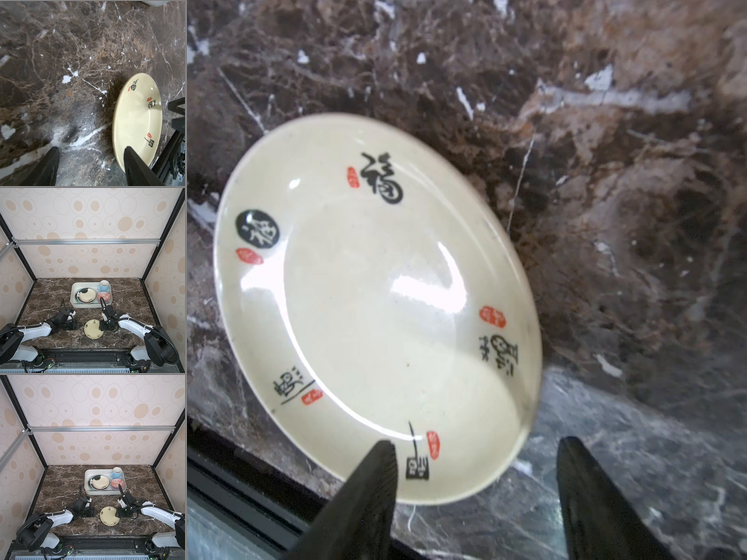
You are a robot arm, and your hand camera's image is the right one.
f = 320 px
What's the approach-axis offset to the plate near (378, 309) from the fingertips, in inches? 2.1 in
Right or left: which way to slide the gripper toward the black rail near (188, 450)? left
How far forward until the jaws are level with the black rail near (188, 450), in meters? 0.099 m
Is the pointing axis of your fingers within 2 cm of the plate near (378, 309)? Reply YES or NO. NO
